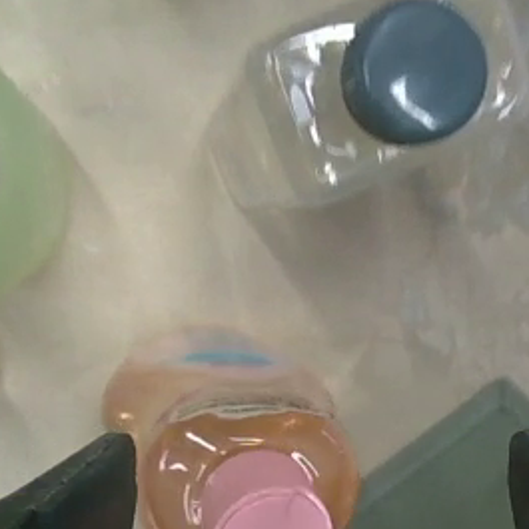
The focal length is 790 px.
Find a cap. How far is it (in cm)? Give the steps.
Position in the image: (418, 68)
Edge pixels: (342, 71), (488, 71)
Span in the image = 488 - 342 = 146 px
Actual span: about 3.7 cm
Distance from the camera = focal length * actual span / span in the image = 790 * 3.7 / 146 = 20.0 cm
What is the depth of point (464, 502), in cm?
38.4
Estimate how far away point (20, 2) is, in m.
0.330
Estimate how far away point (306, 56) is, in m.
0.201
